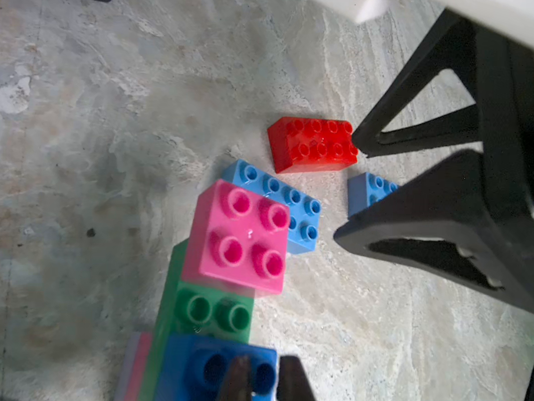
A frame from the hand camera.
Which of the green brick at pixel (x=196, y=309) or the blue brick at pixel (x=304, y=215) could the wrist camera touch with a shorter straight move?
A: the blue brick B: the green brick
B
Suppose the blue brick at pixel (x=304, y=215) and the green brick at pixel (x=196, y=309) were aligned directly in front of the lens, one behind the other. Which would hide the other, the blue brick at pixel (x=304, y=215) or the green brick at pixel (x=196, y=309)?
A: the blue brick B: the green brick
B
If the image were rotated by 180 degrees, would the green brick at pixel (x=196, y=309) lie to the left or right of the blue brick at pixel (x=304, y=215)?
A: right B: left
A
